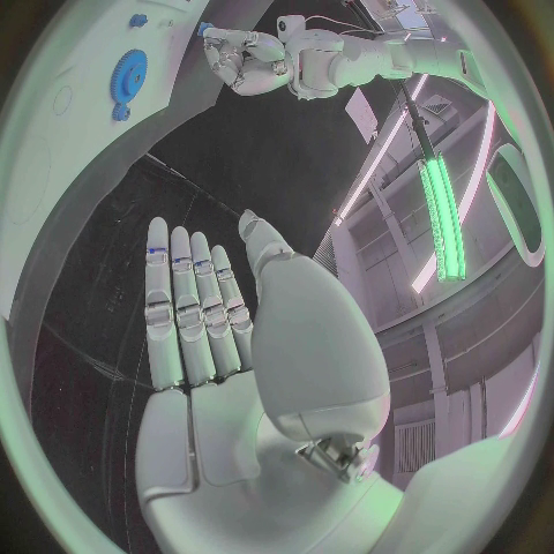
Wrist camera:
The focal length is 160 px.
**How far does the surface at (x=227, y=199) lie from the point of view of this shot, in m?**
0.93

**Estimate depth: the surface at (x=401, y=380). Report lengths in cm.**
142

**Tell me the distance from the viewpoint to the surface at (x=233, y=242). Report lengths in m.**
0.93

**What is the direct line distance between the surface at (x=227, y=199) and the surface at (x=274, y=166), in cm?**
34

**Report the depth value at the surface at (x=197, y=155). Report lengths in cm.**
76

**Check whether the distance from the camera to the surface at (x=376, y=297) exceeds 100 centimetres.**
yep

